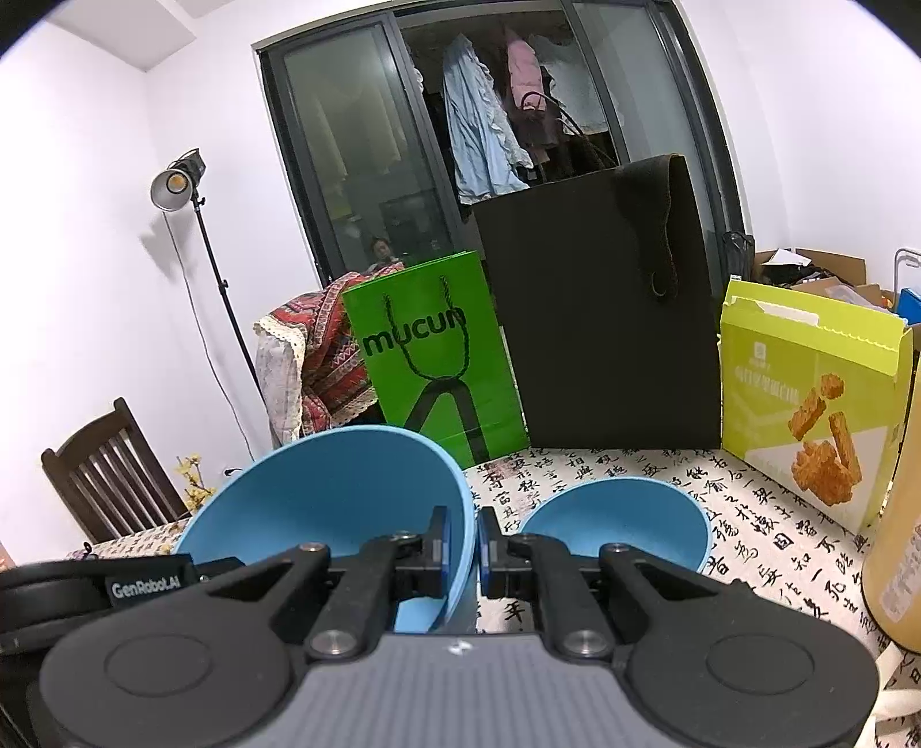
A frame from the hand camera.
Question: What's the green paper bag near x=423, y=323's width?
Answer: About 171 millimetres.

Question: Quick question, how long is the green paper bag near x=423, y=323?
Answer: About 276 millimetres.

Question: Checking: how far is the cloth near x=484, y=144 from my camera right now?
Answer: About 2180 millimetres.

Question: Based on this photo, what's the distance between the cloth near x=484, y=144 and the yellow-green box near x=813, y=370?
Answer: About 2475 millimetres.

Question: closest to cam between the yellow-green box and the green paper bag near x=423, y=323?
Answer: The yellow-green box.

